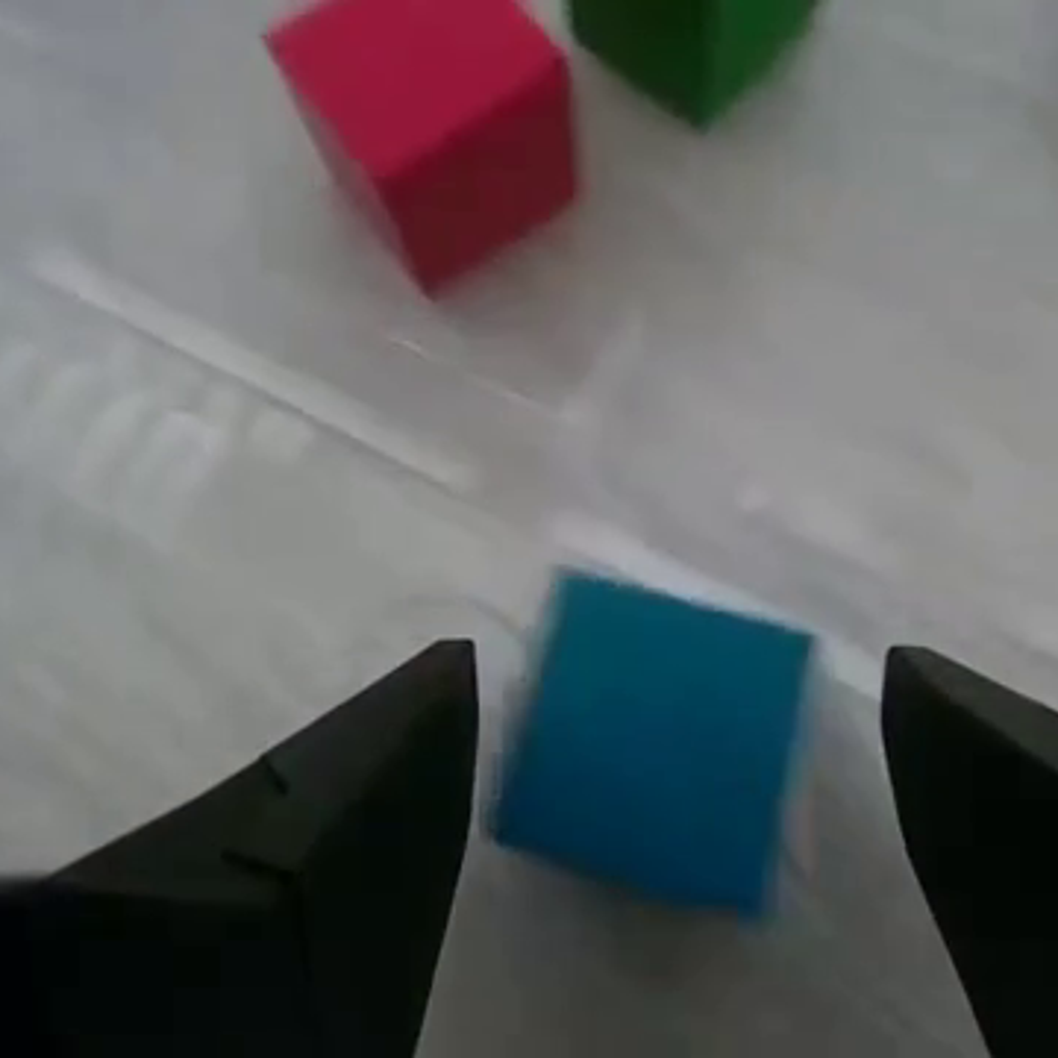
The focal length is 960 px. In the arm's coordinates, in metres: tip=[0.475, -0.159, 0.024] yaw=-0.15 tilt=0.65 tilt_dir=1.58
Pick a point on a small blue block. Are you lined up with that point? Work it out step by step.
Small blue block: at (653, 739)
Spot straight below the gripper: (689, 694)
Gap right in the picture ≈ -0.004 m
Gap up in the picture ≈ -0.005 m
Picture right, in the arm's axes = (cos(yaw), sin(yaw)) = (cos(-0.15), sin(-0.15)) = (0.989, -0.149)
Picture up, in the arm's axes = (-sin(yaw), cos(yaw)) = (0.149, 0.989)
Move = gap right × picture right + gap up × picture up = -0.004 × (0.989, -0.149) + (-0.005) × (0.149, 0.989) = (-0.005, -0.004) m
Target = tip + move = (0.475, -0.159) + (-0.005, -0.004) = (0.470, -0.163) m
Length of the move = √((-0.005)² + (-0.004)²) = 0.006 m
Lined up (within 0.02 m)? 0.006 < 0.02, so yes
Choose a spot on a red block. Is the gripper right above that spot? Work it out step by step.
Red block: at (427, 127)
Spot straight below the gripper: (689, 694)
Gap right in the picture ≈ -0.034 m
Gap up in the picture ≈ 0.075 m
Picture right, in the arm's axes = (cos(yaw), sin(yaw)) = (cos(-0.15), sin(-0.15)) = (0.989, -0.149)
Picture up, in the arm's axes = (-sin(yaw), cos(yaw)) = (0.149, 0.989)
Move = gap right × picture right + gap up × picture up = -0.034 × (0.989, -0.149) + 0.075 × (0.149, 0.989) = (-0.022, 0.079) m
Target = tip + move = (0.475, -0.159) + (-0.022, 0.079) = (0.453, -0.080) m
Length of the move = √((-0.022)² + 0.079²) = 0.082 m
Lined up (within 0.02 m)? 0.082 ≥ 0.02, so no
